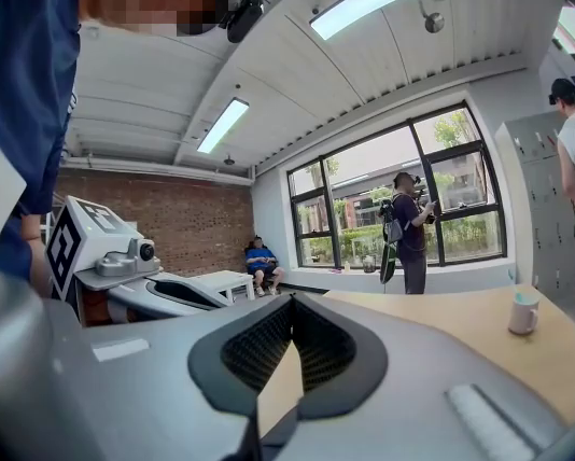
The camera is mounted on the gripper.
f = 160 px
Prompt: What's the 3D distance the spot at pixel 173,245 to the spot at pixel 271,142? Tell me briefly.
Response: Around 266 centimetres.

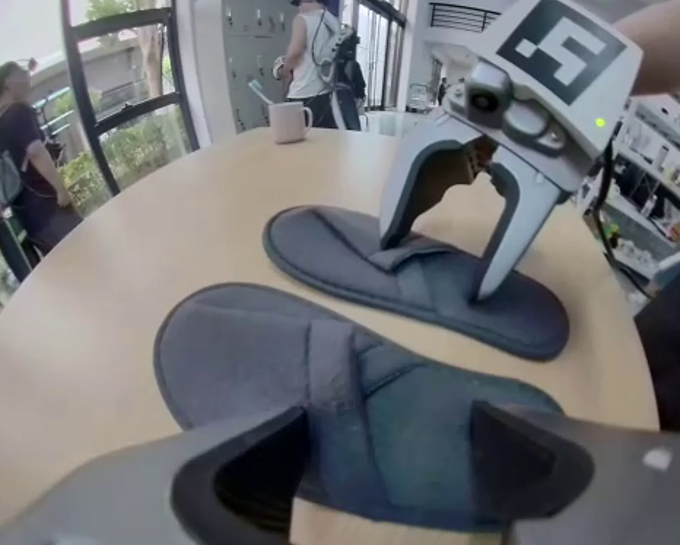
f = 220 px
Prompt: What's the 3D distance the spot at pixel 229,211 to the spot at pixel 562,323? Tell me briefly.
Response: Around 35 centimetres.

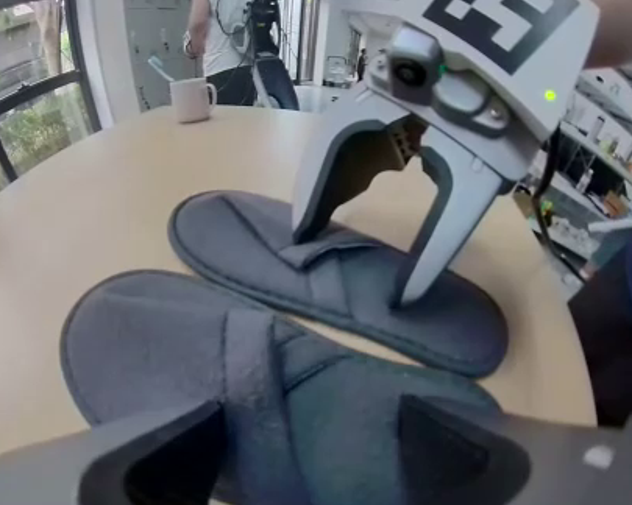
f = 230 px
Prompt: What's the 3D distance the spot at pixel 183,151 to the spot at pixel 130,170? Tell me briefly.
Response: Around 8 centimetres.

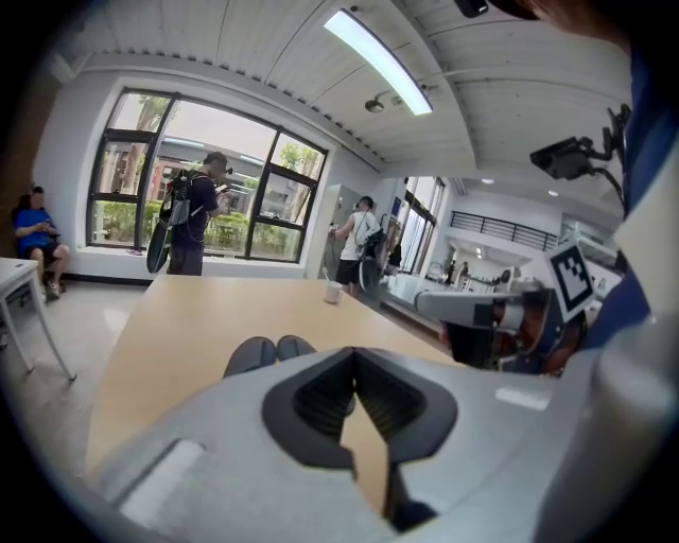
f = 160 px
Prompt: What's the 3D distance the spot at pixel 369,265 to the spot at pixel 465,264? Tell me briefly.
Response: Around 684 centimetres.

